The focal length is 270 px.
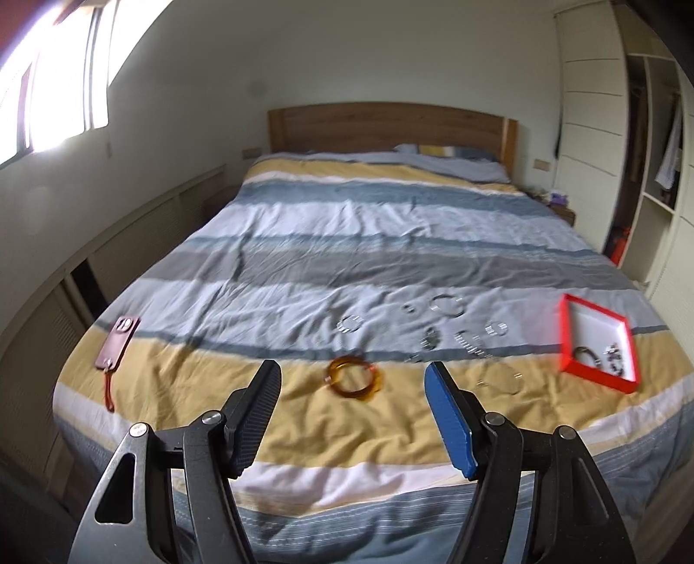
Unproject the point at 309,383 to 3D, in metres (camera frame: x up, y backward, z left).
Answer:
(-0.129, -0.378, 0.065)

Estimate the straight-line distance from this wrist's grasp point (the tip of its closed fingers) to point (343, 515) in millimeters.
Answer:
220

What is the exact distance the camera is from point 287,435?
0.310 metres

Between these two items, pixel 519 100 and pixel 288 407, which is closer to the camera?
pixel 288 407

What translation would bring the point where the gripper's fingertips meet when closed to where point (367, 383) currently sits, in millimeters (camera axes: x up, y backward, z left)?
(-93, -247, -21)

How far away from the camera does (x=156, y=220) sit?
121.5cm

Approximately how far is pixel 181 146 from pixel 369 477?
1.948m

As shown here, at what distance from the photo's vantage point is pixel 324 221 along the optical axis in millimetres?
878

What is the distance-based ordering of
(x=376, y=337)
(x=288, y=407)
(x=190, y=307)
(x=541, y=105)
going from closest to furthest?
1. (x=288, y=407)
2. (x=376, y=337)
3. (x=190, y=307)
4. (x=541, y=105)

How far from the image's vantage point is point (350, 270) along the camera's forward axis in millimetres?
623

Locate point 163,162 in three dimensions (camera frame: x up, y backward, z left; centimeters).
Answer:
(80.9, -116.3, 114.1)

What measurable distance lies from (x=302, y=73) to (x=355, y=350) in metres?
1.995

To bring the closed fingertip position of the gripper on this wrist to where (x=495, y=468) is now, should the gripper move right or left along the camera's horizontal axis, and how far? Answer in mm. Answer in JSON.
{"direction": "right", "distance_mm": 41}

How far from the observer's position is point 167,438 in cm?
6.6

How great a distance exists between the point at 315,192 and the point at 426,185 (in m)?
0.580

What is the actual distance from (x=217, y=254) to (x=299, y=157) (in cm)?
110.2

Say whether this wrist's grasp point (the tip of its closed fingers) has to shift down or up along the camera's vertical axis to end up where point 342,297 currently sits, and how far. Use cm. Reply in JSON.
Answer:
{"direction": "up", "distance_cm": 3.2}

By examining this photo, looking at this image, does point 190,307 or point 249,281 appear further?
point 249,281

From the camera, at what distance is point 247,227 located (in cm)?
85.2

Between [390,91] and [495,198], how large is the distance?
3.554 ft

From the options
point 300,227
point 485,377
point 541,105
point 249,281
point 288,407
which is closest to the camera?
point 288,407

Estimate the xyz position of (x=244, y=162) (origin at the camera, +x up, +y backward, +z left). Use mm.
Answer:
(1092, -1856, 883)

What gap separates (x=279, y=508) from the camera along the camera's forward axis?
23.3 centimetres

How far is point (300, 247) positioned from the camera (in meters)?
0.725

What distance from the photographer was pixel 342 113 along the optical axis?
1574mm

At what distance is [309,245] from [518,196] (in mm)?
1272

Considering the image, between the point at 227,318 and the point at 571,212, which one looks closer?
the point at 227,318
